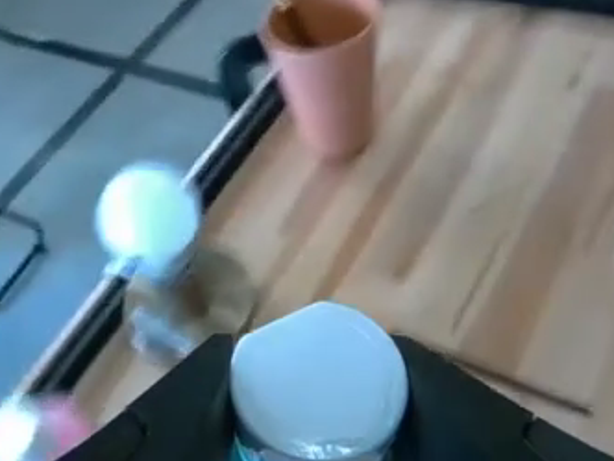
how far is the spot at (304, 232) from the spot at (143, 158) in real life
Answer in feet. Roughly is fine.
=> 5 feet
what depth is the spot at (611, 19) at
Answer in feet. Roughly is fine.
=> 2 feet
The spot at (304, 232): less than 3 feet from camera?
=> yes
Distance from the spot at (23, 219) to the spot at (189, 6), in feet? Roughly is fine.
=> 4 feet
